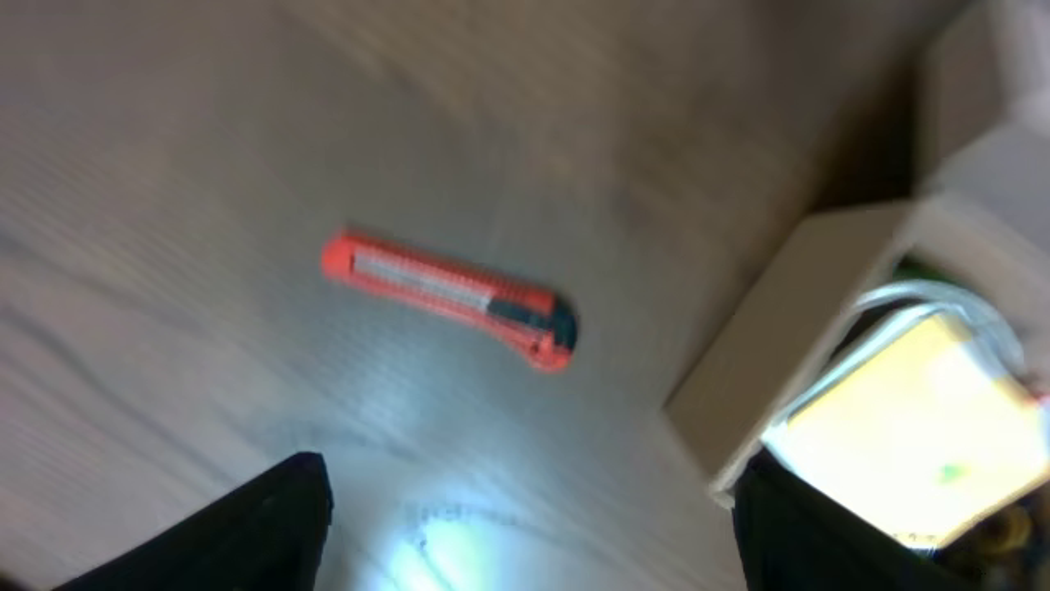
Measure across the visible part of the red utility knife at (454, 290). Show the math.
Physical size ≈ 14.3 cm
Edge pixels: (334, 238), (575, 343)
Apparent size = √((575 − 334)² + (343 − 238)²) = 263 px
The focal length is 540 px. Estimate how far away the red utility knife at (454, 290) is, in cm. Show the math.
Depth = focal length × physical size / apparent size = 540 × 14.3 / 263 = 29.4 cm
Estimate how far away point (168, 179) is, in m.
0.294
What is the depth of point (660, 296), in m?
0.289
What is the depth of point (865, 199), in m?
0.281
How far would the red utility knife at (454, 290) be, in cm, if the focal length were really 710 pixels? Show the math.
Depth = focal length × physical size / apparent size = 710 × 14.3 / 263 = 38.6 cm
